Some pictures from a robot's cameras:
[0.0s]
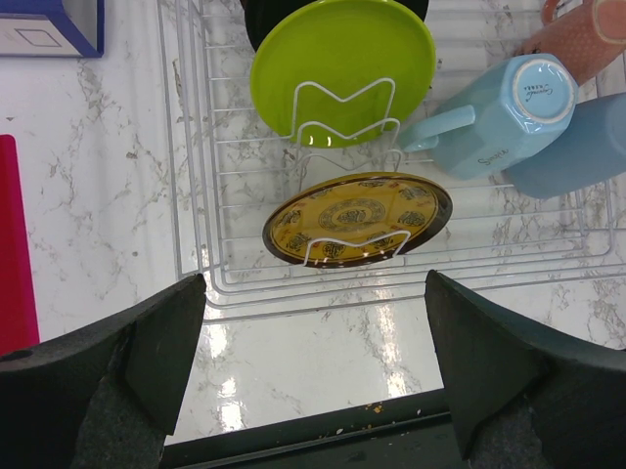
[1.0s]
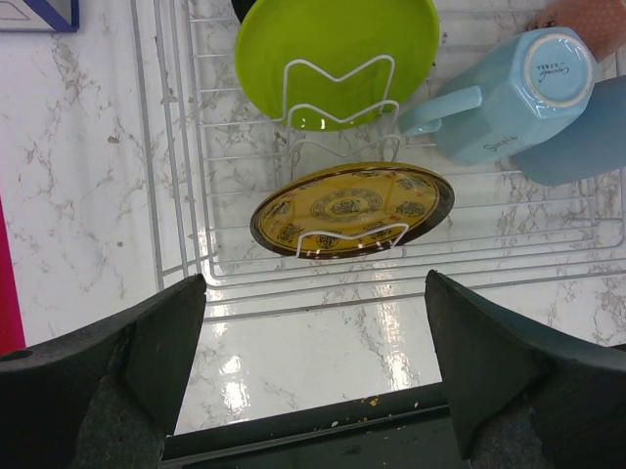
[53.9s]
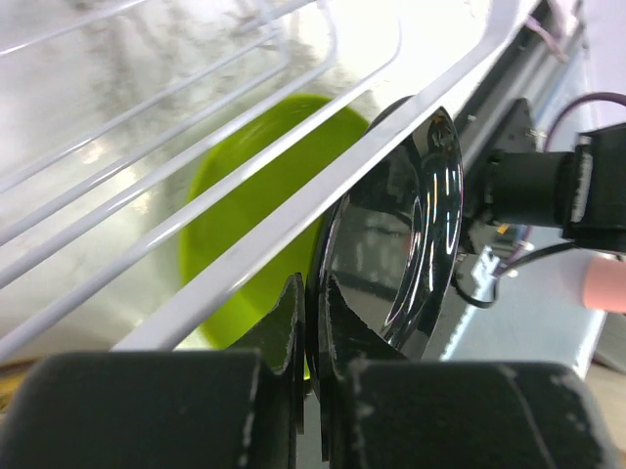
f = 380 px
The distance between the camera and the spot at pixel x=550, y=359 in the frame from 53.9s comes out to 55.0 centimetres.
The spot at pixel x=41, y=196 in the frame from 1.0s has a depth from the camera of 33.8 centimetres.
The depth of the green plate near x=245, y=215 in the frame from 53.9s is 19.1 centimetres.
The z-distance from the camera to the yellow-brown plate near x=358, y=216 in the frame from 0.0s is 31.6 centimetres.
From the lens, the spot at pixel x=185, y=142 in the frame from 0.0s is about 37.0 centimetres away.
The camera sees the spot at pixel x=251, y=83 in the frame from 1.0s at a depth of 29.1 centimetres.
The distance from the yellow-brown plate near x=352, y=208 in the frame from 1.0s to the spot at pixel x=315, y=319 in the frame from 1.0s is 12.6 centimetres.
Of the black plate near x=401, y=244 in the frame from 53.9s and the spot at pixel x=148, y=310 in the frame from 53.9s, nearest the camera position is the spot at pixel x=148, y=310 in the frame from 53.9s.
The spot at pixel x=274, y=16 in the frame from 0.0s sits 30.1 centimetres from the camera.
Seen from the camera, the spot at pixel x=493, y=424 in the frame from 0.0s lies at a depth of 9.1 centimetres.
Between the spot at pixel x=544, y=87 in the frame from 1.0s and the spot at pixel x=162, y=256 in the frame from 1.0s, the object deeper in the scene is the spot at pixel x=162, y=256 in the frame from 1.0s.
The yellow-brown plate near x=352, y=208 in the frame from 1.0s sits 29.7 centimetres from the camera.
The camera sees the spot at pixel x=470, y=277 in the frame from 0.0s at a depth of 39.9 centimetres.
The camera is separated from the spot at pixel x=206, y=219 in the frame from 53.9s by 17.7 centimetres.
